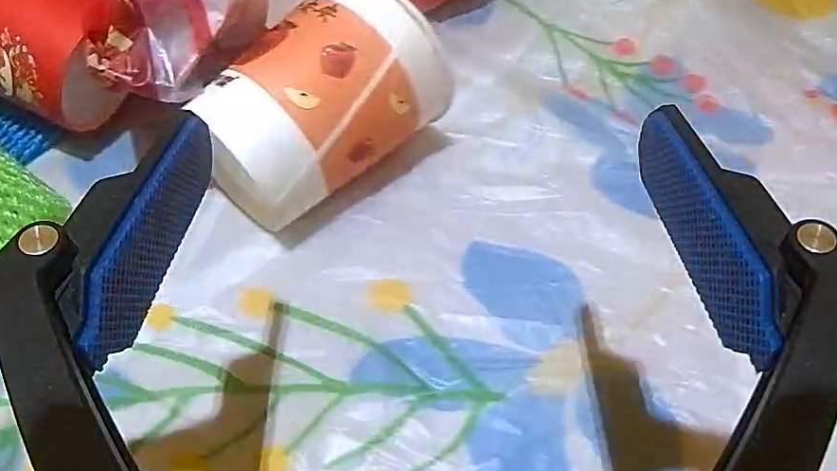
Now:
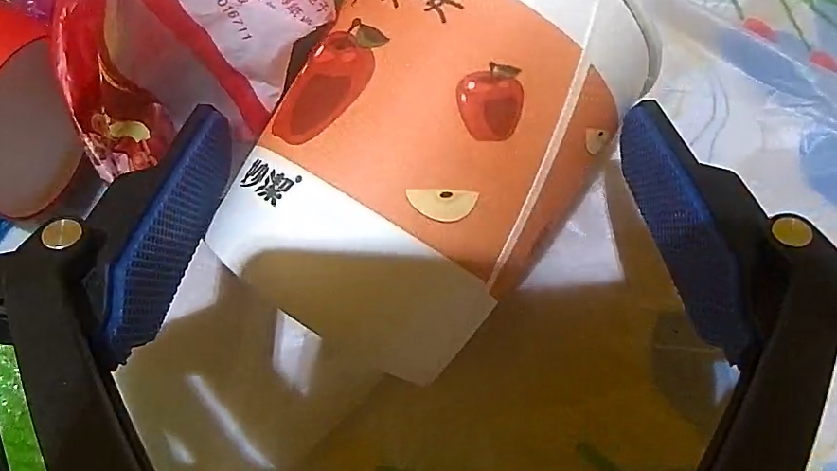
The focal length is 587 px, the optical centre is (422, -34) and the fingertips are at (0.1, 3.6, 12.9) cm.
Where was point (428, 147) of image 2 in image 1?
[302, 75]
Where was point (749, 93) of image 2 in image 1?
[560, 130]
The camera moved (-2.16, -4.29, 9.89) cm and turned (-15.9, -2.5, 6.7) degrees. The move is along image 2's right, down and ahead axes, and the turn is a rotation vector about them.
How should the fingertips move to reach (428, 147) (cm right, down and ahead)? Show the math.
In image 1: (302, 75)
Lens distortion: small
With the camera's turn undone = (302, 75) rotated by (15.9, 2.5, -6.7) degrees = (334, -78)
Parallax in y = -78 - 147 = -225 px
Pixels from centre = -78 - (-34) = -44 px
Depth = (focal length · move down - pixels from centre · move ahead) / parallax = (587 · (-4.29) - (-44) · 9.89) / (-225) = (-2518.23 - (-435.16)) / (-225) = -2083.07 / (-225) = 9.3 cm
Right of the camera = (x - centre x) · depth / focal length = (428 - 422) · 9.3 / 587 = 0.1 cm
Down from the camera = (y - centre y) · depth / focal length = (147 - (-34)) · 9.3 / 587 = 2.9 cm
Offset = (right, down, depth) - fingertips = (0.1, 2.9, 9.3) - (0.1, 3.6, 12.9) = (0.0, -0.7, -3.6) cm
Would the fingertips close on that exact spot? maybe
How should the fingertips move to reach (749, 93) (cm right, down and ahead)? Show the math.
In image 1: (560, 130)
Lens distortion: too large to triangulate
Depth ≈ 14.9 cm
Right of the camera ≈ 9.5 cm
Down from the camera ≈ 3.7 cm
Offset = (right, down, depth) - fingertips = (9.5, 3.7, 14.9) - (0.1, 3.6, 12.9) = (9.4, 0.1, 2.0) cm
Would the fingertips close on that exact spot? no
